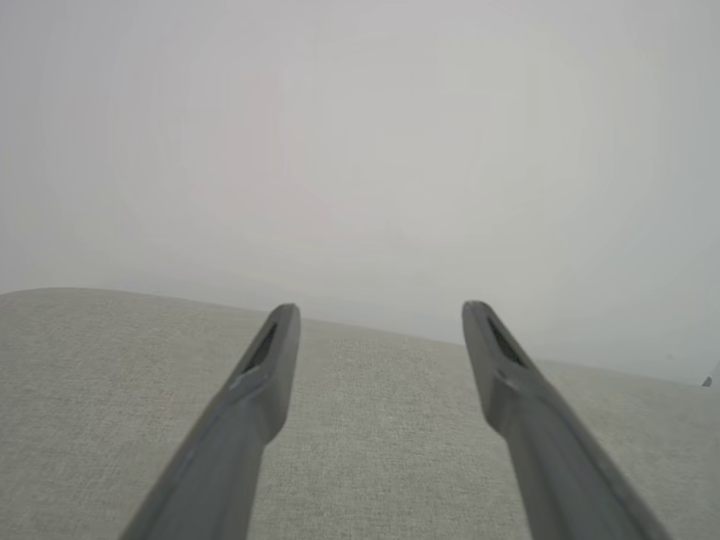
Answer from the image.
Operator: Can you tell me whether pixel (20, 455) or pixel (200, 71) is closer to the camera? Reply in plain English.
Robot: Of pixel (20, 455) and pixel (200, 71), the shallower in depth is pixel (20, 455).
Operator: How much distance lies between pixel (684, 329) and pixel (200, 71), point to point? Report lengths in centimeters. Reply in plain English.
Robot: Pixel (684, 329) and pixel (200, 71) are 80.9 centimeters apart.
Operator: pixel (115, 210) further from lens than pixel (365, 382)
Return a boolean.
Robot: true
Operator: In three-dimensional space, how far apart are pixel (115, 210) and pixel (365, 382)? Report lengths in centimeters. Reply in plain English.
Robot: The vector from pixel (115, 210) to pixel (365, 382) has a length of 38.9 centimeters.
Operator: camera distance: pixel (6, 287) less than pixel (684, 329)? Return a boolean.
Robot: true
